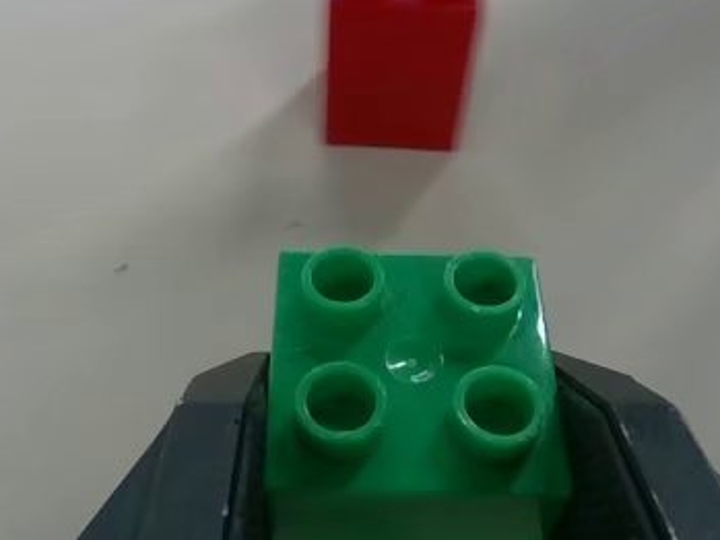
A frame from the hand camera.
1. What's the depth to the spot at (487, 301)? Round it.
9 cm
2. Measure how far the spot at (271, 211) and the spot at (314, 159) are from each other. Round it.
2 cm
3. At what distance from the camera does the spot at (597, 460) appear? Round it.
7 cm
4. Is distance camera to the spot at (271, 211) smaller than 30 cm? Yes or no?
yes
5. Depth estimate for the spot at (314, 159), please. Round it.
19 cm
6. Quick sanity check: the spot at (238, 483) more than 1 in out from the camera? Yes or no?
yes
